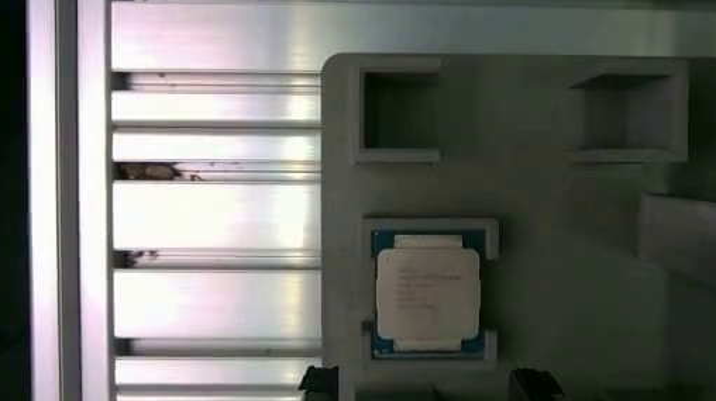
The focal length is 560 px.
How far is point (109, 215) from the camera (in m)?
0.247
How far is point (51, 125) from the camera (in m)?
0.243
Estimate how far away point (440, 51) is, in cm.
24.7
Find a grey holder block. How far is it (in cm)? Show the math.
Position in the image: (633, 100)
Opposite edges: (629, 62), (629, 162)
Size in the image = 162 - 62 = 100 px
Actual size ~ 3.8 cm
Distance = focal length * actual size / size in the image = 560 * 3.8 / 100 = 21.3 cm
